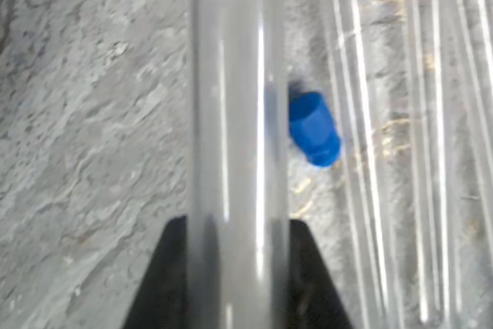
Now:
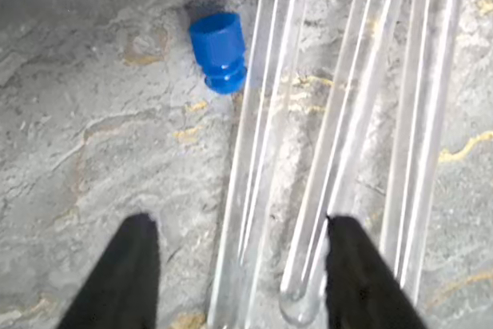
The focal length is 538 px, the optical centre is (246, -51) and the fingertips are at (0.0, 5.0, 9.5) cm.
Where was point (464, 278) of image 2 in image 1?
out of view
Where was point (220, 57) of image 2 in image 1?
[317, 136]
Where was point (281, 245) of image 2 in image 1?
[409, 280]
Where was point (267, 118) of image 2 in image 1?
[368, 172]
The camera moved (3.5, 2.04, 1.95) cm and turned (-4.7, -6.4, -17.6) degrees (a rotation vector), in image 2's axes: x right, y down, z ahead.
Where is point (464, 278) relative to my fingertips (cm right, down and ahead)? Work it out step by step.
Match in image 1: out of view, so can't triangulate
Estimated depth ≈ 18.7 cm
Right of the camera ≈ 7.6 cm
Down from the camera ≈ 10.7 cm
Offset = (right, down, depth) - fingertips = (7.6, 10.7, 18.7) - (0.0, 5.0, 9.5) = (7.6, 5.7, 9.2) cm
Would closing now pinch that exact spot? no
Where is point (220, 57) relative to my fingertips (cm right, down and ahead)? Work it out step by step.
Match in image 1: (317, 136)
Lens distortion: small
Without the rotation = (317, 136) rotated by (4.7, 6.4, 17.6) degrees = (323, 112)
Parallax in x = 323 - 220 = 103 px
Pixels from centre = 323 - 246 = 77 px
Depth = (focal length * move right - pixels from centre * move ahead) / parallax = (538 * 3.5 - 77 * 1.95) / 103 = (1883 - 150.15) / 103 = 1732.85 / 103 = 16.8 cm
Right of the camera ≈ -0.8 cm
Down from the camera ≈ 3.1 cm
Offset = (right, down, depth) - fingertips = (-0.8, 3.1, 16.8) - (0.0, 5.0, 9.5) = (-0.8, -1.9, 7.3) cm
Would closing now pinch that exact spot? no
